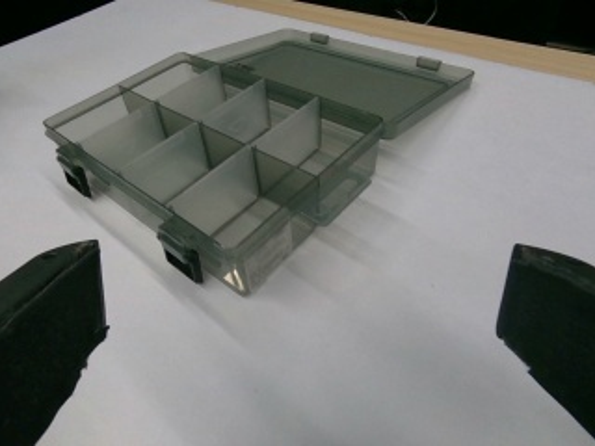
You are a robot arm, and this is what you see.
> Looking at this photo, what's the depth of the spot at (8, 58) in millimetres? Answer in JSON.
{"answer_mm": 470}
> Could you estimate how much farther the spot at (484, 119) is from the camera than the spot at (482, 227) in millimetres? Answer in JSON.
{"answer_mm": 71}
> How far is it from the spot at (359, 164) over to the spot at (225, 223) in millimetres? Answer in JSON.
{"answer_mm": 87}
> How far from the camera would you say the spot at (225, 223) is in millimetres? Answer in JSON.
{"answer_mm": 245}
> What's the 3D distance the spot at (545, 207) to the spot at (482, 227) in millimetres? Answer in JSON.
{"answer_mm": 40}
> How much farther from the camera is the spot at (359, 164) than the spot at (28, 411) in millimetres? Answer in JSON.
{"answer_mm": 178}
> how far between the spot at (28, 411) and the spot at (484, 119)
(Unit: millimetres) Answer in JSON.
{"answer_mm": 320}
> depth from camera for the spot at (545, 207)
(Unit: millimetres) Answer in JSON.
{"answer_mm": 241}
